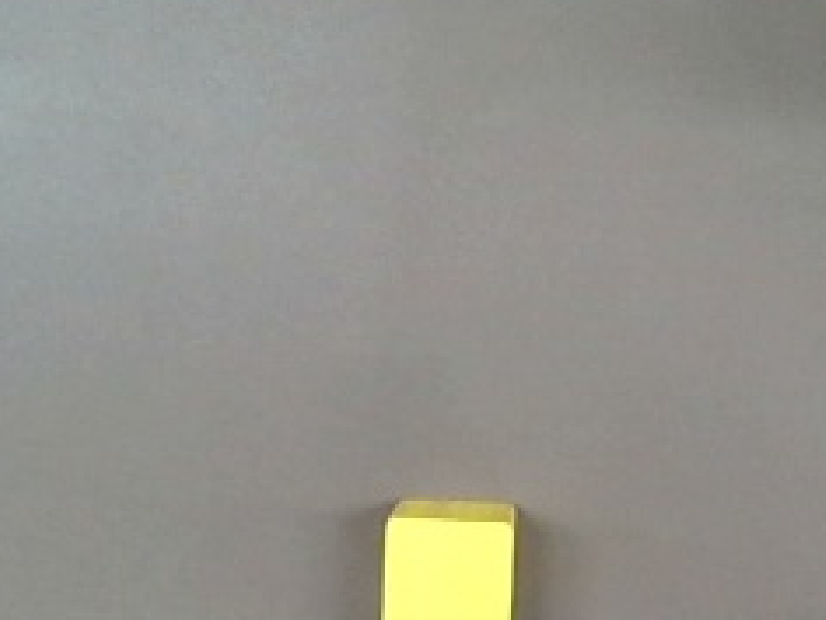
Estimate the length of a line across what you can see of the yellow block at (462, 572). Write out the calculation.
Real size ≈ 4.9 cm
Edge pixels: (388, 570), (514, 575)
Size in pixels = sqrt((514 - 388)^2 + (575 - 570)^2) = 126 px
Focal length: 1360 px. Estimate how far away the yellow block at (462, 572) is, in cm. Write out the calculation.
Distance from the camera = focal length * real size / size in pixels = 1360 * 4.9 / 126 = 52.9 cm
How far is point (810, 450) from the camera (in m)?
0.565
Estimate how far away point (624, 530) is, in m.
0.573
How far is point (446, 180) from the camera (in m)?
0.558
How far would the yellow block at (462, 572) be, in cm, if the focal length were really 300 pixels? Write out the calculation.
Distance from the camera = focal length * real size / size in pixels = 300 * 4.9 / 126 = 11.7 cm
